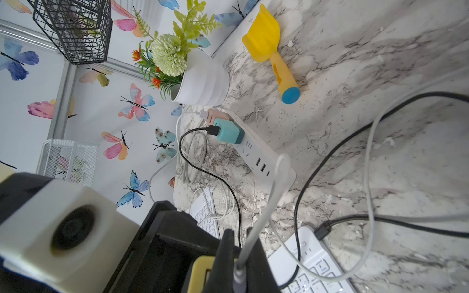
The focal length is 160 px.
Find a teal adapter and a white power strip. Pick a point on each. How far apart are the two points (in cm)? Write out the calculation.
Teal adapter: pixel (232, 132), depth ≈ 28.0 cm
White power strip: pixel (258, 154), depth ≈ 25.7 cm
Gap in the image plane ≈ 5.3 cm
Depth gap = 28.0 − 25.7 = 2.3 cm
Distance = √(gap in the image plane² + depth gap²) = √(5.3² + 2.3²) = 5.8 cm
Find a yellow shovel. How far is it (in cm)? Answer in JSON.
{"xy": [261, 40], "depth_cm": 31.6}
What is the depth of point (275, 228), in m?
0.245
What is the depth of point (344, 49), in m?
0.195
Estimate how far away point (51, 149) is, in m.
0.487
